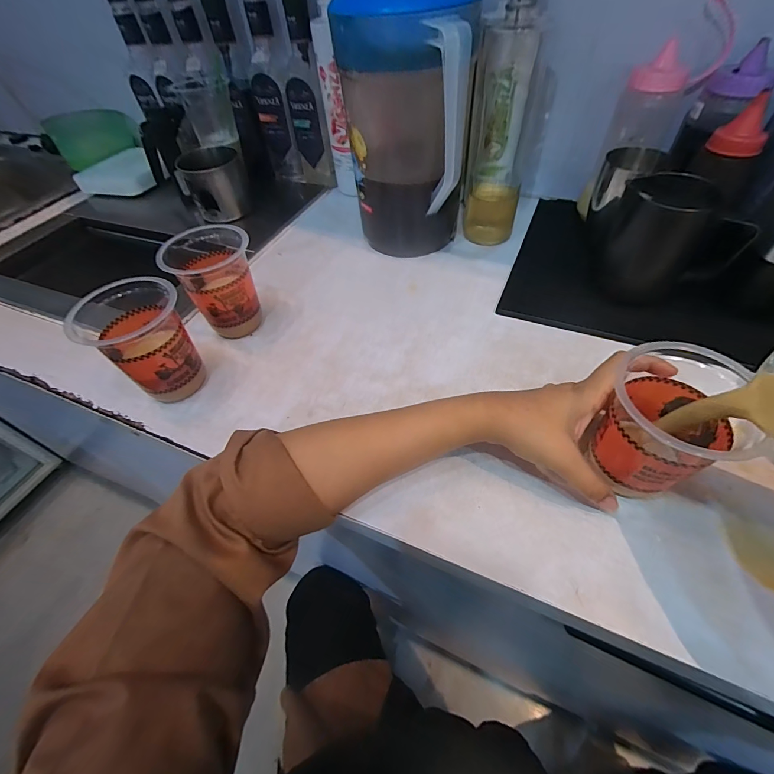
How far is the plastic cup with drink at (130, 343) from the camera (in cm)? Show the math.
Edges: (80, 299), (202, 386)
Real size: about 14.9 cm
Apparent size = sqrt((202 - 80)^2 + (386 - 299)^2) = 150 px
Focal length: about 370 px
Distance = focal length * real size / apparent size = 370 * 14.9 / 150 = 36.8 cm
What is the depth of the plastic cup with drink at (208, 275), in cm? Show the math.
Edges: (224, 224), (225, 338)
Real size: about 13.1 cm
Apparent size = sqrt((225 - 224)^2 + (338 - 224)^2) = 114 px
Distance = focal length * real size / apparent size = 370 * 13.1 / 114 = 42.5 cm
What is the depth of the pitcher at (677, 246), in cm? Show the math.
Edges: (602, 238), (755, 238)
Real size: about 16.2 cm
Apparent size = 755 - 602 = 153 px
Distance = focal length * real size / apparent size = 370 * 16.2 / 153 = 39.2 cm
